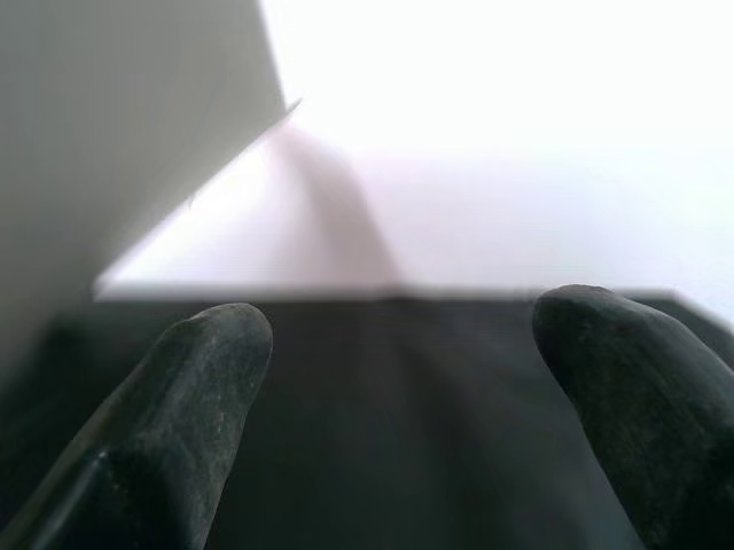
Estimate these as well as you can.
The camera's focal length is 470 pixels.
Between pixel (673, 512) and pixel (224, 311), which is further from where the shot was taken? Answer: pixel (224, 311)
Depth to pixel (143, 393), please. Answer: 64 millimetres
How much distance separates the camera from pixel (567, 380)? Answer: 90 millimetres
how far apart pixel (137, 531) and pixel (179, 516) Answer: 5 millimetres
